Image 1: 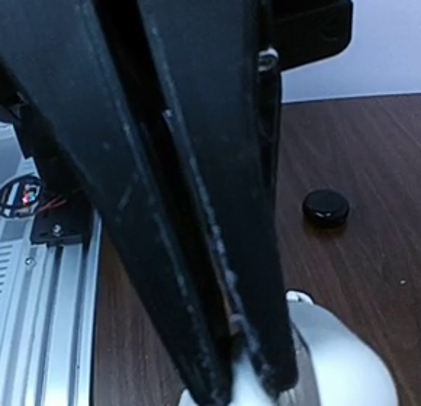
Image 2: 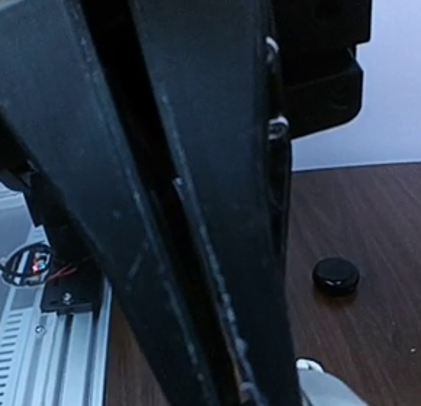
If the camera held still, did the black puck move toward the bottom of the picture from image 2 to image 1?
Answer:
No.
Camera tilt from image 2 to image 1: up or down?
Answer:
Down.
